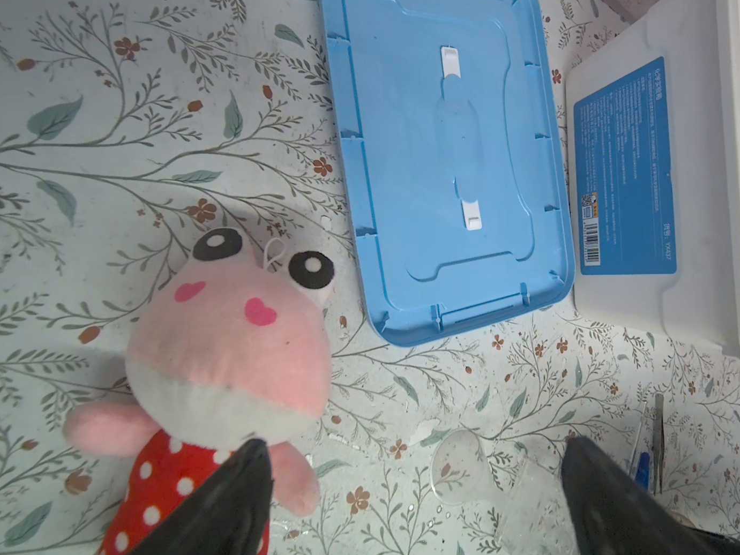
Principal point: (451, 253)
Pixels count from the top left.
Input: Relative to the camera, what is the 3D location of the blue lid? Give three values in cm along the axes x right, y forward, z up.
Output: (1.1, 34.0, 21.0)
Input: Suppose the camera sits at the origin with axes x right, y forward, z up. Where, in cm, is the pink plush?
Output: (-9.4, 17.7, -4.6)
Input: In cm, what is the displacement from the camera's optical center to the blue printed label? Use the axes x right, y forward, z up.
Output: (19.8, 35.3, 10.2)
